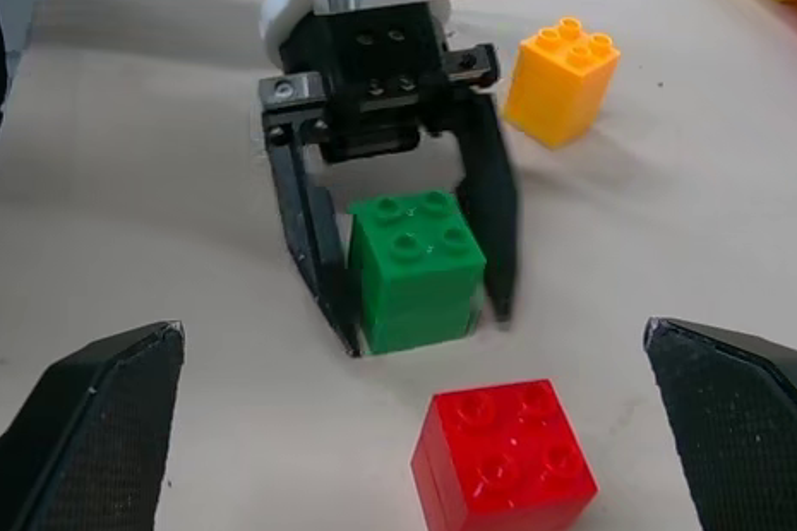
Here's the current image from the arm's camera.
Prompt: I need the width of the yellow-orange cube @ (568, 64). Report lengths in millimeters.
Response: 40 mm.

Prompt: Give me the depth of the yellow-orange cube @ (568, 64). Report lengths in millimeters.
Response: 263 mm.

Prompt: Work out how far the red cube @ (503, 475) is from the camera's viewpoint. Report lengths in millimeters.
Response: 148 mm.

